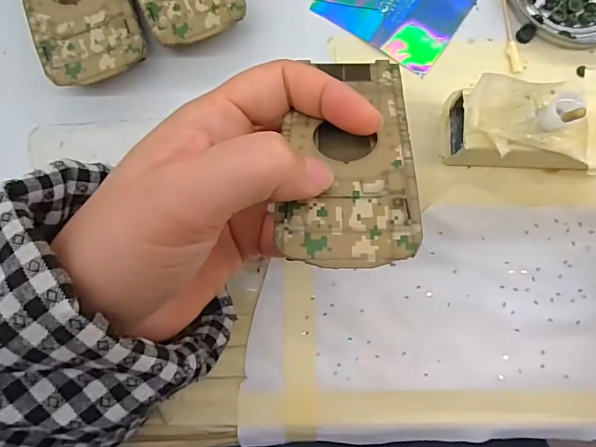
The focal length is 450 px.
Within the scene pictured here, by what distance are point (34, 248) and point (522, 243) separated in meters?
0.206

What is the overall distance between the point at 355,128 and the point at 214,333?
9.6 cm

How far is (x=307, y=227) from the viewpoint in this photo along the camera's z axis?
15.2 cm

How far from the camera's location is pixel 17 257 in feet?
0.422

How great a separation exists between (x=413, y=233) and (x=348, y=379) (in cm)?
10.0

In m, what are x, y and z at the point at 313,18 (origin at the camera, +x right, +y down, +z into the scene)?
(0.009, -0.114, 0.239)

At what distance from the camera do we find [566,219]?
22.0cm

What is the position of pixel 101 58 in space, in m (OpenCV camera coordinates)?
(-0.096, -0.082, 0.221)

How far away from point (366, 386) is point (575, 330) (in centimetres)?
10.4

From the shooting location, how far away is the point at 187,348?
16.2 centimetres

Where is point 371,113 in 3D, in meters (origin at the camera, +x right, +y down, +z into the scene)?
(0.027, -0.040, 0.159)

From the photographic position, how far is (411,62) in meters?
0.233

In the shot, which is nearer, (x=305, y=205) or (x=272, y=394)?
(x=305, y=205)

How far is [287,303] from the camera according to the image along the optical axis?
0.225m

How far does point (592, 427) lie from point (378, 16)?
0.229 m

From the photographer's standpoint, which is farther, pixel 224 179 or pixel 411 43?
pixel 411 43

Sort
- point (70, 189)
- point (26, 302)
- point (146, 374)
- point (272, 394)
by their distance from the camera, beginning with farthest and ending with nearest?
1. point (272, 394)
2. point (70, 189)
3. point (146, 374)
4. point (26, 302)

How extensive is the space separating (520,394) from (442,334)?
44mm

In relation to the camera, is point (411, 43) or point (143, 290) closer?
point (143, 290)

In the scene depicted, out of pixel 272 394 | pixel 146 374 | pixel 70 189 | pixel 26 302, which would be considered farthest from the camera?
pixel 272 394

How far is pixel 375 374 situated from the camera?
219mm

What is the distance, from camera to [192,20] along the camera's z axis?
8.71 inches

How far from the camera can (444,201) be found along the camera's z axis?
0.224 metres
